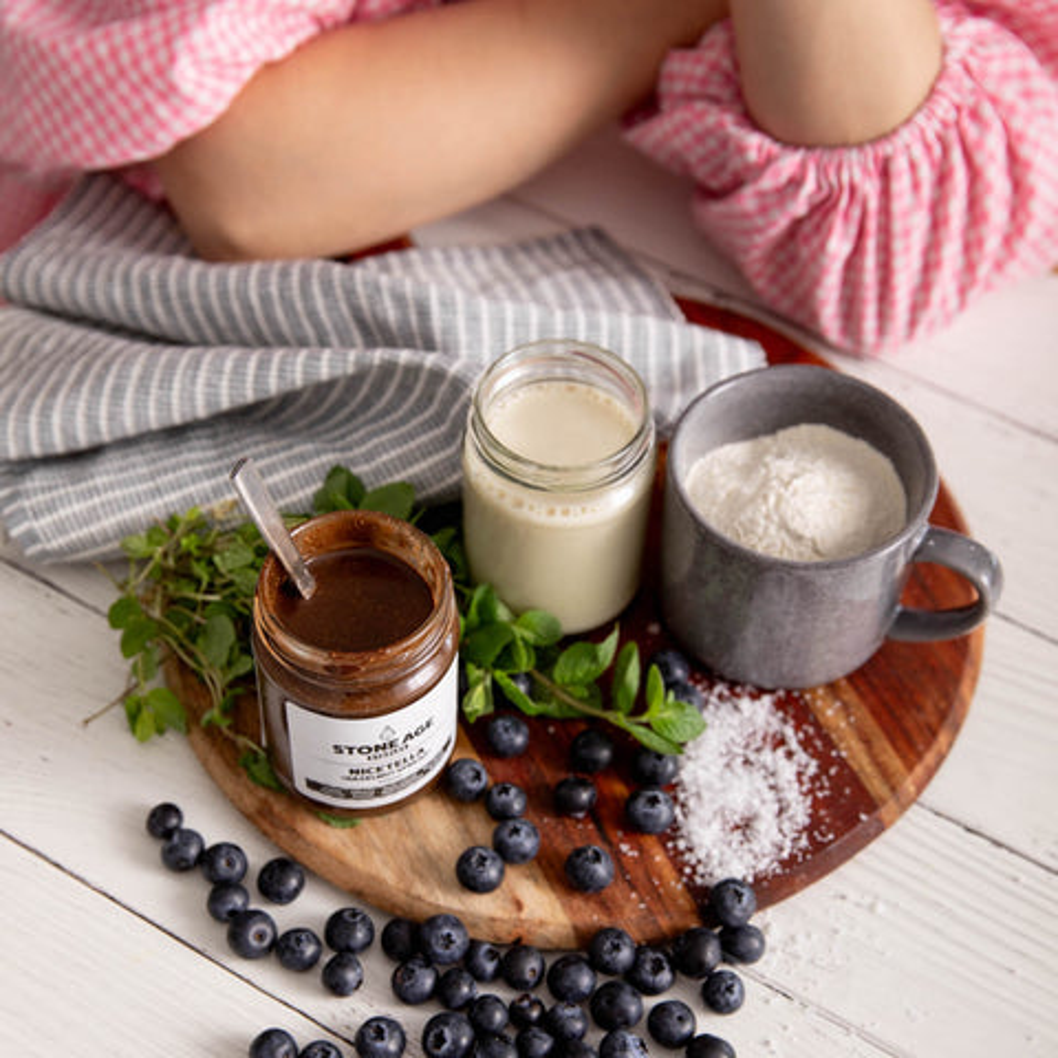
Operator: width check, the mason jar of milk at pixel (558,481) vs 10 centimetres: is it wider
1: Yes
2: No
Robot: 2: No
Operator: Before the grasp: does the glass jar of chocolate spread at pixel (358,664) fit within a 4.1 centimetres grip aperture?
1: Yes
2: No
Robot: 2: No
Operator: Need to know how long the glass jar of chocolate spread at pixel (358,664) is before moving on.
1: 21.4 centimetres
2: 31.8 centimetres
3: 14.5 centimetres
4: 9.7 centimetres
Robot: 4: 9.7 centimetres
